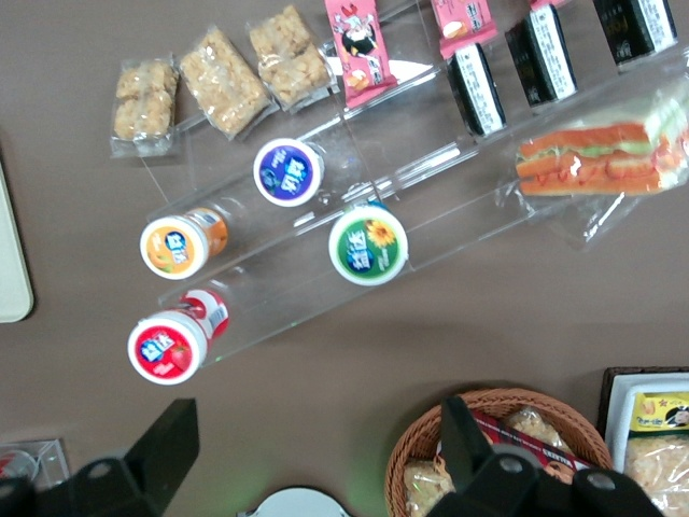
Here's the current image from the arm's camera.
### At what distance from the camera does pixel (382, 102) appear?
It's about 48.8 cm away.

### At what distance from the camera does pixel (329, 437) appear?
It's about 59.1 cm away.

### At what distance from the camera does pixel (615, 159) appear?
It's about 27.1 cm away.

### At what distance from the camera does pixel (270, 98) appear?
It's about 45.0 cm away.

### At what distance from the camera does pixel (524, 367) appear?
It's about 55.8 cm away.

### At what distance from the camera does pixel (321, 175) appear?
It's about 34.5 cm away.

